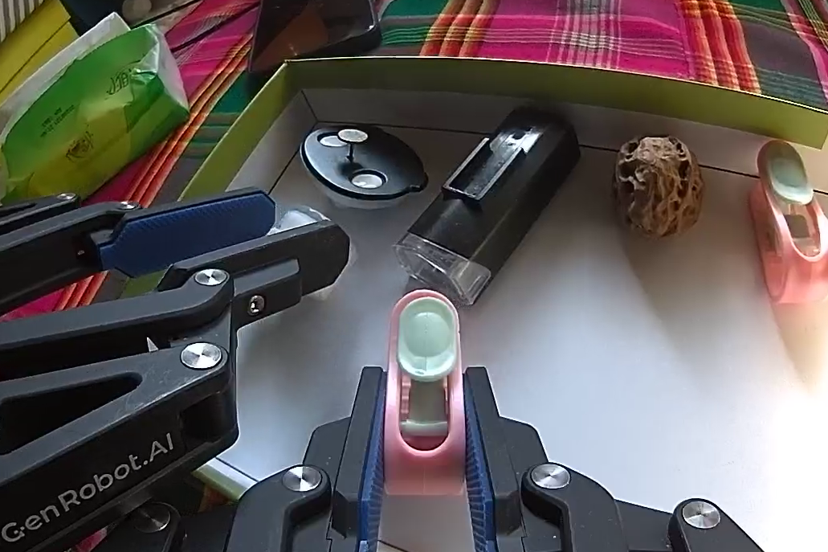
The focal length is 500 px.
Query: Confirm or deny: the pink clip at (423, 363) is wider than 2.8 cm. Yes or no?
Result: No
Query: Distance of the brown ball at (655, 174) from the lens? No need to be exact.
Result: Maybe 12 cm.
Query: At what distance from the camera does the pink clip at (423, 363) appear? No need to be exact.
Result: About 11 cm from the camera.
